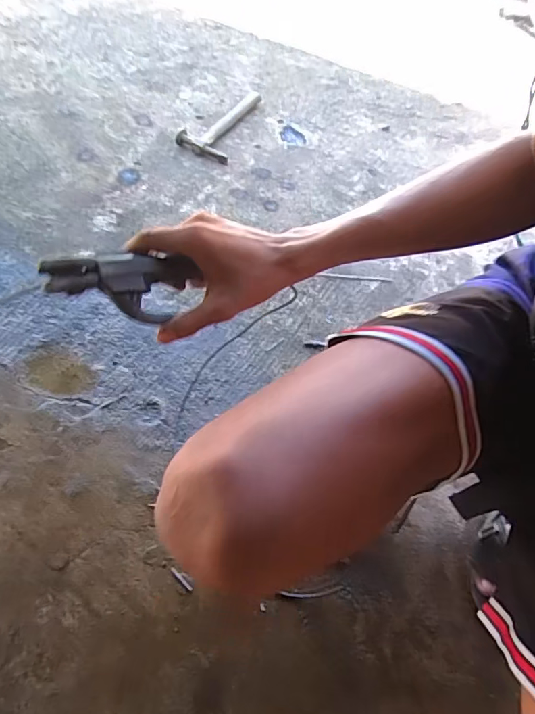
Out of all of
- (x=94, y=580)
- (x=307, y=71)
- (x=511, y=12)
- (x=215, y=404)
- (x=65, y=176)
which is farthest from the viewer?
(x=511, y=12)

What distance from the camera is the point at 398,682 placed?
593 millimetres

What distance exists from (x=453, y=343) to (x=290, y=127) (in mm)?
1002

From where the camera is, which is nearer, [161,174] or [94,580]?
[94,580]

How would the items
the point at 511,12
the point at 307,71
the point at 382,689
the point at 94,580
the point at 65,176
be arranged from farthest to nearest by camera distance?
the point at 511,12 → the point at 307,71 → the point at 65,176 → the point at 94,580 → the point at 382,689

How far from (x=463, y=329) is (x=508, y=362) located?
1.69 inches

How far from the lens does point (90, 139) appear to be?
1.084m

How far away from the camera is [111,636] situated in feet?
2.007

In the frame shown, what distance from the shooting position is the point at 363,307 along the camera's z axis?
0.884 m

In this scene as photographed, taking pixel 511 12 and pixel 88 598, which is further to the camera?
pixel 511 12

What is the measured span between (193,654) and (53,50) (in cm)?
142.0

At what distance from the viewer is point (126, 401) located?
0.777 meters

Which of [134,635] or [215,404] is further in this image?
[215,404]

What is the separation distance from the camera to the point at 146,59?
1255 millimetres

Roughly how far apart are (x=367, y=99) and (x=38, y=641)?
1.448 m

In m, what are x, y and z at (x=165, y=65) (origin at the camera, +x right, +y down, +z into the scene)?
(-0.276, -0.787, 1.256)

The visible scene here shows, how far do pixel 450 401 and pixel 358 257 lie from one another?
0.151m

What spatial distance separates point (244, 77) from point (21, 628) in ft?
4.408

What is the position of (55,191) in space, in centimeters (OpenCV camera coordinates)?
(-45.9, -35.8, 100.5)

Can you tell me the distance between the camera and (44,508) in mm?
693

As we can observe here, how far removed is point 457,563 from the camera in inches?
25.82

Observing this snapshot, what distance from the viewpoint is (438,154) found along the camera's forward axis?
1.207 m

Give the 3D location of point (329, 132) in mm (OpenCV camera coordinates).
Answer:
(158, -571, 1186)
